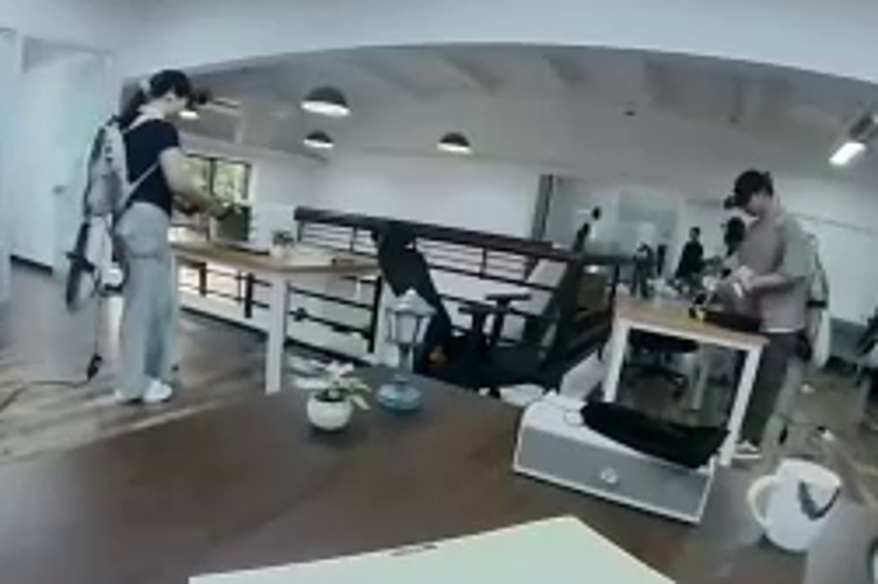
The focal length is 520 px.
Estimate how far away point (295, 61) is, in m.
3.593
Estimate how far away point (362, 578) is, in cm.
36.1
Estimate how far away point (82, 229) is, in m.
2.067
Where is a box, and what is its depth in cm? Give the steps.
Pixel: (554, 449)
Edges: (521, 430), (709, 486)
Apparent span = √((709 − 521)² + (486 − 430)²) = 196 px
Physical span ≈ 24.5 cm
Depth = focal length × physical span ÷ apparent span = 520 × 24.5 ÷ 196 = 65.0 cm
